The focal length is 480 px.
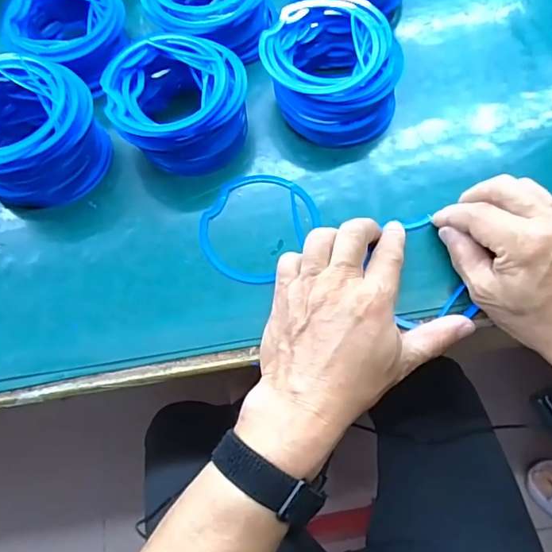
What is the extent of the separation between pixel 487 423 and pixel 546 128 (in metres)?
0.358

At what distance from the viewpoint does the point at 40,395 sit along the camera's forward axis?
345 millimetres

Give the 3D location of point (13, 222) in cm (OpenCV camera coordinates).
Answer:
(-21.7, -4.4, 39.8)

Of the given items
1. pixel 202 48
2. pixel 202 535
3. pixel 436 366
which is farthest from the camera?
pixel 436 366

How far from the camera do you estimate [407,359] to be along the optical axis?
0.318 meters

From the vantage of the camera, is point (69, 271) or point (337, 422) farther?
point (69, 271)

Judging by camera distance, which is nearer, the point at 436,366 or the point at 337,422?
the point at 337,422

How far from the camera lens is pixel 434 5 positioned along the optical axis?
0.451m

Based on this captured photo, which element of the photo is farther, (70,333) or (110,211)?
(110,211)

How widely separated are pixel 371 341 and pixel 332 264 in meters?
0.058

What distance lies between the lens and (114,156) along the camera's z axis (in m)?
0.419

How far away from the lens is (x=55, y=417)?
171.9cm

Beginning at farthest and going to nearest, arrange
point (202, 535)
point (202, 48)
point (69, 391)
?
point (202, 48) → point (69, 391) → point (202, 535)

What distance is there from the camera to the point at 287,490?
0.279 metres

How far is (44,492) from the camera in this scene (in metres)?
1.747

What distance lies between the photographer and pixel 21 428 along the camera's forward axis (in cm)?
166.8

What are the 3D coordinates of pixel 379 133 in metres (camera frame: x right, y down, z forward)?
(0.088, -0.121, 0.404)

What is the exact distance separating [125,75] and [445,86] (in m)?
0.272

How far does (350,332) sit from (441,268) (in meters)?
0.110

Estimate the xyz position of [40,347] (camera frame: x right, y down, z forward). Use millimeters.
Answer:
(-172, 52, 351)

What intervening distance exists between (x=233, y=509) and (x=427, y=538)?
31.2 centimetres

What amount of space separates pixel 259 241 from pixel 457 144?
18.7 cm

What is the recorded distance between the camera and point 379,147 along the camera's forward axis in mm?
402
